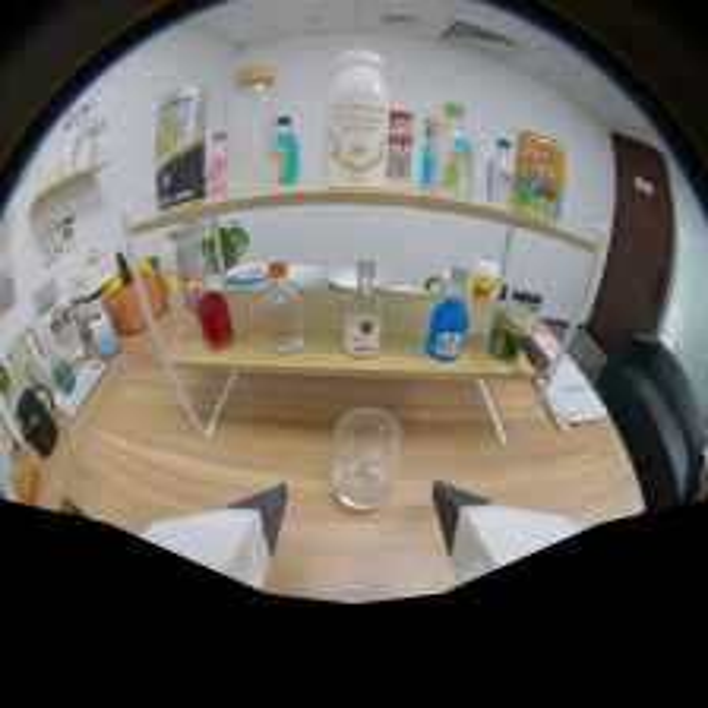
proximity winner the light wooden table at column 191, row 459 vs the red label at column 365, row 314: red label
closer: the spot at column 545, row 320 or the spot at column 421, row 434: spot at column 421, row 434
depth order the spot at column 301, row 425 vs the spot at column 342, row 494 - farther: spot at column 301, row 425
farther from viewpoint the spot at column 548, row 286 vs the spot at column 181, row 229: spot at column 548, row 286
